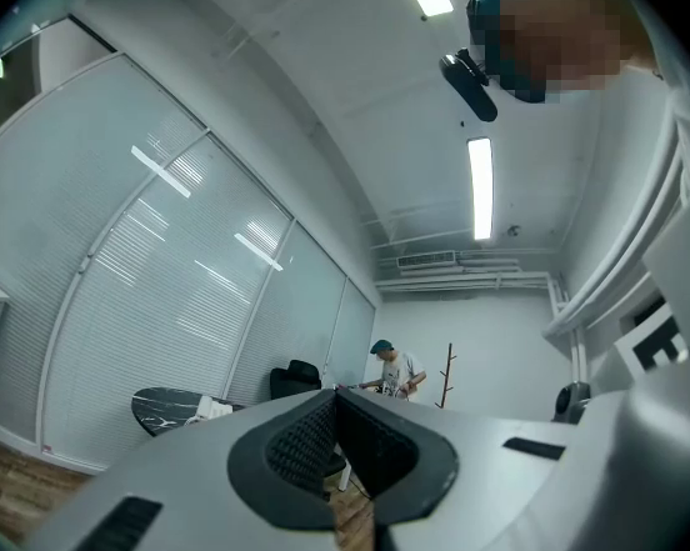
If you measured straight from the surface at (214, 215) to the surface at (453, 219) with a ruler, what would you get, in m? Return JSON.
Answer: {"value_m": 2.8}
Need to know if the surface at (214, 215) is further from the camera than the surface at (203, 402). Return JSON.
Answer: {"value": true}
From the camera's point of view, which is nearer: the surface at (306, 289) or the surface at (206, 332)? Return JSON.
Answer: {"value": "surface at (206, 332)"}
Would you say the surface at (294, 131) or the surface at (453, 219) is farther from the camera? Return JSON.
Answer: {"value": "surface at (453, 219)"}
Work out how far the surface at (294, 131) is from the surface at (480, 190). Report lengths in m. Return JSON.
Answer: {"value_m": 2.0}
